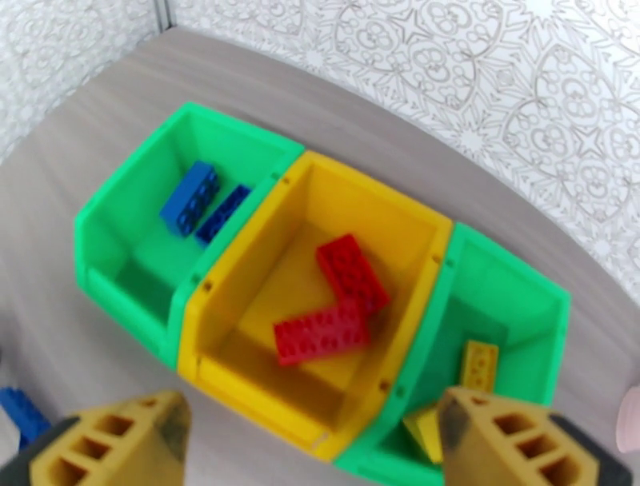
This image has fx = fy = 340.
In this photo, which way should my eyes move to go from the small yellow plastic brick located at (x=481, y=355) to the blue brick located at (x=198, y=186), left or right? left
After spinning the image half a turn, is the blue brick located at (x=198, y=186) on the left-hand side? no
